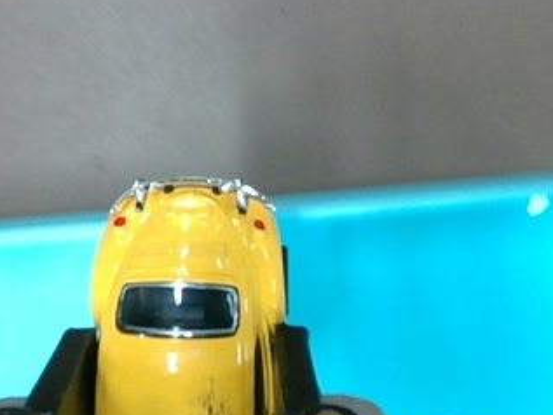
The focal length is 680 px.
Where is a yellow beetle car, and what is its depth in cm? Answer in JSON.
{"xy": [191, 267], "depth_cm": 14.2}
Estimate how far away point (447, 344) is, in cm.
31.2
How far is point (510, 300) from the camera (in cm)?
31.2
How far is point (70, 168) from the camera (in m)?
0.317
